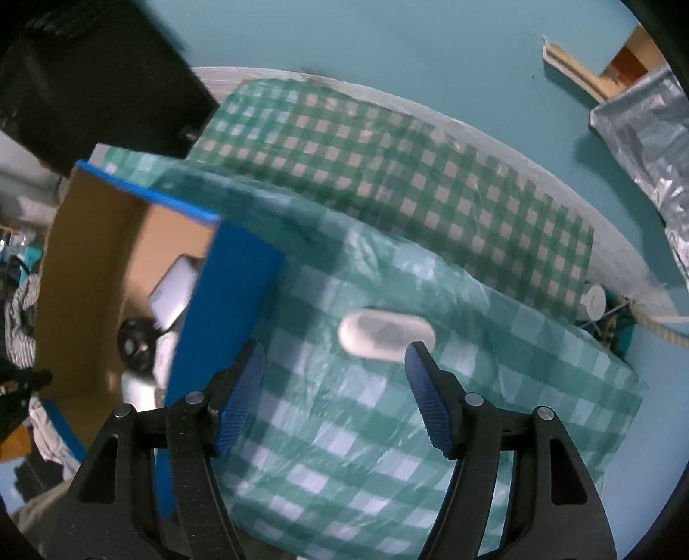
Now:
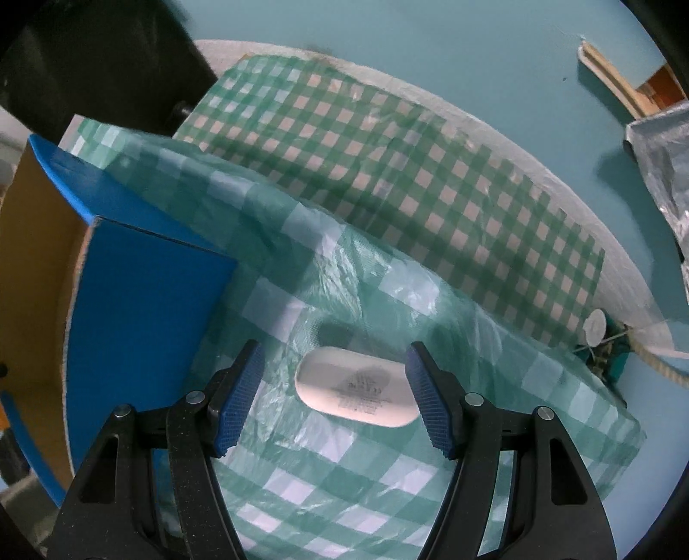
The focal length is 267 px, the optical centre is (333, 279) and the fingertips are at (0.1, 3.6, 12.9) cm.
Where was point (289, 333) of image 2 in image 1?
[328, 304]
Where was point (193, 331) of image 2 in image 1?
[251, 310]
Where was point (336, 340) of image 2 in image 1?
[366, 305]
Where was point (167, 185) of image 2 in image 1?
[214, 201]
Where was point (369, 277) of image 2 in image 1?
[383, 256]
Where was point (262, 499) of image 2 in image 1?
[311, 456]
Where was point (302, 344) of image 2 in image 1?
[340, 311]
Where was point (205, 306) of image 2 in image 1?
[262, 288]
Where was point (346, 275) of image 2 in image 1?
[368, 257]
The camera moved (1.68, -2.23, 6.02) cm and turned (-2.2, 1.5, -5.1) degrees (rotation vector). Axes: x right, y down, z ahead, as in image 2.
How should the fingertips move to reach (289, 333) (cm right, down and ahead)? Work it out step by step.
Same point in image 1: (328, 304)
Lens distortion: small
With the camera's turn undone = (328, 304) rotated by (2.2, -1.5, 5.1) degrees = (319, 293)
Shift in y = 293 - 333 = -40 px
Pixels from centre = 293 - 279 = 14 px
Depth = (focal length · move down - pixels from centre · move ahead) / shift = (267 · (-2.23) - 14 · 6.02) / (-40) = (-595.41 - 84.28) / (-40) = -679.69 / (-40) = 17.0 cm
Right of the camera ≈ -2.9 cm
Down from the camera ≈ 3.6 cm
Offset = (right, down, depth) - fingertips = (-2.9, 3.6, 17.0) - (0.1, 3.6, 12.9) = (-3.0, 0.0, 4.1) cm
Between the fingers? no
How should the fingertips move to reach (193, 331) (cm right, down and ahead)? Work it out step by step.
Same point in image 1: (251, 310)
Lens distortion: too large to triangulate
Estimated depth ≈ 15.2 cm
Right of the camera ≈ -9.0 cm
Down from the camera ≈ 3.4 cm
Offset = (right, down, depth) - fingertips = (-9.0, 3.4, 15.2) - (0.1, 3.6, 12.9) = (-9.1, -0.2, 2.3) cm
Between the fingers? no
